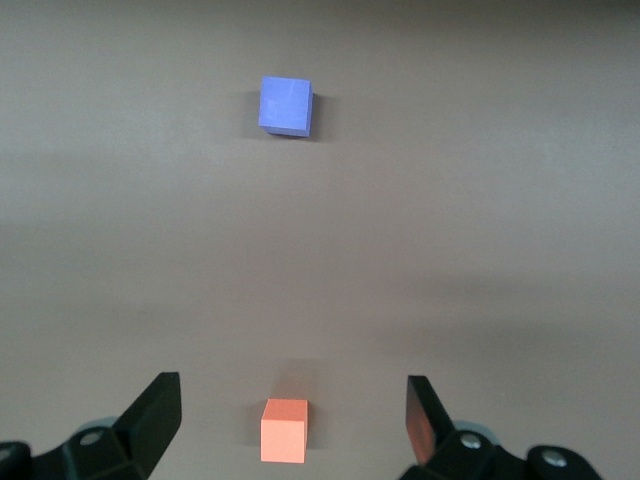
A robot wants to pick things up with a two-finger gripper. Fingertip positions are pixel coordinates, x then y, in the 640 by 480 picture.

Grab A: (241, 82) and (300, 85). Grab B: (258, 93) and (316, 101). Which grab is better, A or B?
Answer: B

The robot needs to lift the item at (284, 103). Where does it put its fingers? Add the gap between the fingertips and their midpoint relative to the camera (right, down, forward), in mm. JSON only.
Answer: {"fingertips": [[256, 106], [318, 111]], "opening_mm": 80, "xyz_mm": [-46, -172, 500]}

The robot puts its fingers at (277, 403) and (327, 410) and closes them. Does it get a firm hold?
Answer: No

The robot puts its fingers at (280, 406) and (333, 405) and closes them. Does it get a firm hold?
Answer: No

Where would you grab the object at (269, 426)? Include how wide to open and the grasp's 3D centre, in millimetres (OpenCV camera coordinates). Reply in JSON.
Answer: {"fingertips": [[258, 427], [314, 429]], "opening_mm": 81, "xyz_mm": [-53, 274, 564]}

